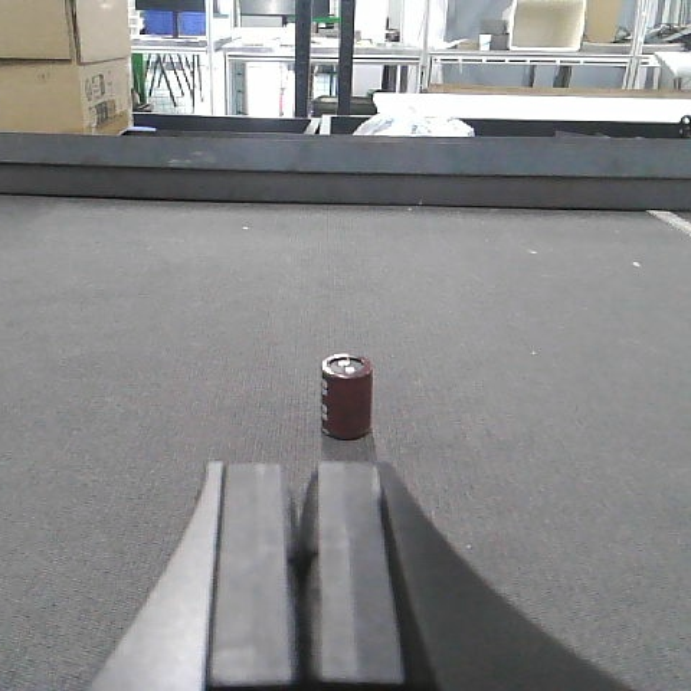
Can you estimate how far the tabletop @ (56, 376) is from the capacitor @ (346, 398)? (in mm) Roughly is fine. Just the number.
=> 209
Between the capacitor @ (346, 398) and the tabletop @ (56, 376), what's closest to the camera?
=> capacitor
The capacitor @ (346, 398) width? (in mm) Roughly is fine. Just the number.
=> 28
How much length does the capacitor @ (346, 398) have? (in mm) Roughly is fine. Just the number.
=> 49
